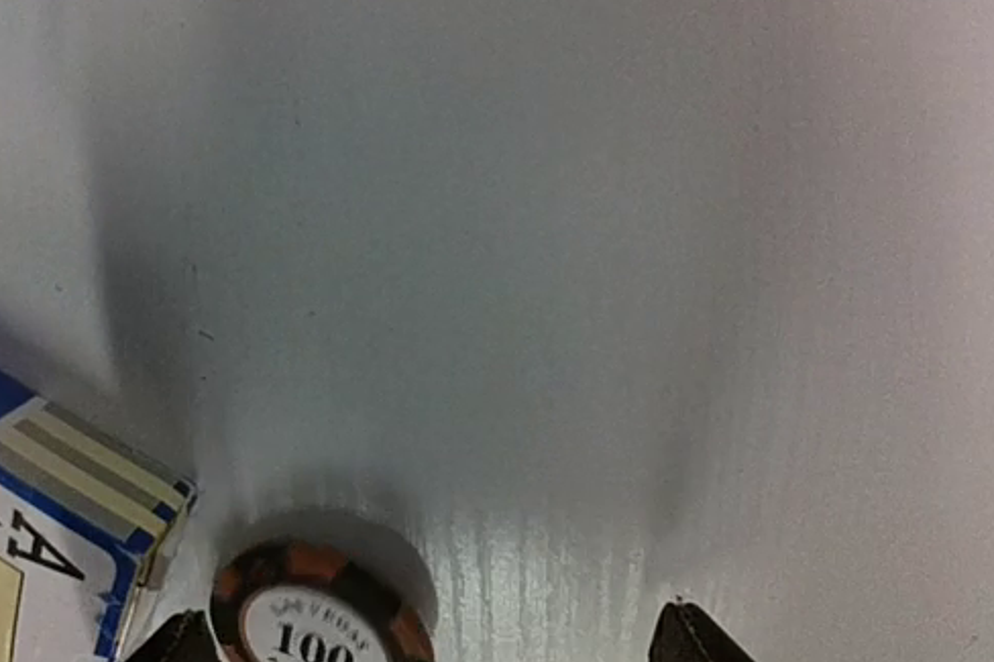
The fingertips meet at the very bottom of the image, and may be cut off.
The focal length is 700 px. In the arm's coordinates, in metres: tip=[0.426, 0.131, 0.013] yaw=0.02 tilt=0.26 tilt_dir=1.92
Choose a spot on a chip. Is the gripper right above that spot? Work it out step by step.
Chip: pixel (316, 632)
Spot straight below the gripper: (438, 591)
Offset right in the picture ≈ -0.019 m
Offset up in the picture ≈ -0.005 m
Picture right, in the arm's axes = (cos(yaw), sin(yaw)) = (cos(0.02), sin(0.02)) = (1.000, 0.020)
Picture up, in the arm's axes = (-sin(yaw), cos(yaw)) = (-0.020, 1.000)
Move = offset right × picture right + offset up × picture up = -0.019 × (1.000, 0.020) + (-0.005) × (-0.020, 1.000) = (-0.019, -0.005) m
New position = tip + move = (0.426, 0.131) + (-0.019, -0.005) = (0.407, 0.126) m
Length of the move = √((-0.019)² + (-0.005)²) = 0.01965 m
Lined up (within 0.02 m)? 0.01965 < 0.02, so yes
